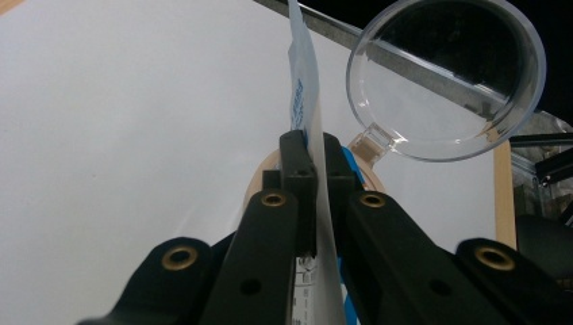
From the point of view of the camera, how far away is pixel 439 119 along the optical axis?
0.482 feet

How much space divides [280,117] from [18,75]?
221mm

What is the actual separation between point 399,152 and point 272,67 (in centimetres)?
20.0

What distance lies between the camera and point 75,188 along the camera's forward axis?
0.210m

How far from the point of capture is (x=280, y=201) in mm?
80

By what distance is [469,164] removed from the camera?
331mm

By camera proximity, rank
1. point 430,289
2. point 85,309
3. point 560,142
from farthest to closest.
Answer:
point 560,142 > point 85,309 > point 430,289

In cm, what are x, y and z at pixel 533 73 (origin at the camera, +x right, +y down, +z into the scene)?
(9.6, -3.4, 11.3)

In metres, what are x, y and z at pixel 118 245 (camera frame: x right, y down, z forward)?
(-0.115, 0.058, 0.201)

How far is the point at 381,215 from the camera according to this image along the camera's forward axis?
0.235ft

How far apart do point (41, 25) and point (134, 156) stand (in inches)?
6.30

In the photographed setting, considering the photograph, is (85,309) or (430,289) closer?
(430,289)

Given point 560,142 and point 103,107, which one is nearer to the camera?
point 103,107

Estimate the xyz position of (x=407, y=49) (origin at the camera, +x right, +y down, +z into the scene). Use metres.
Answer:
(0.059, -0.054, 0.141)

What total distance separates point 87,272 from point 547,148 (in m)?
1.825

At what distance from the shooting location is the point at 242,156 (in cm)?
25.7

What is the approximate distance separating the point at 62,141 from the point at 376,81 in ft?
0.756

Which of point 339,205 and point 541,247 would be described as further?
point 541,247

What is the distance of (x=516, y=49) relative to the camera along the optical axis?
0.382ft

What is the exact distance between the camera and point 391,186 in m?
0.287

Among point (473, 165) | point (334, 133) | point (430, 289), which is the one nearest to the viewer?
point (430, 289)

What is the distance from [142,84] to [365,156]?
210 millimetres

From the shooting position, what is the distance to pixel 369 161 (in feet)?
0.561
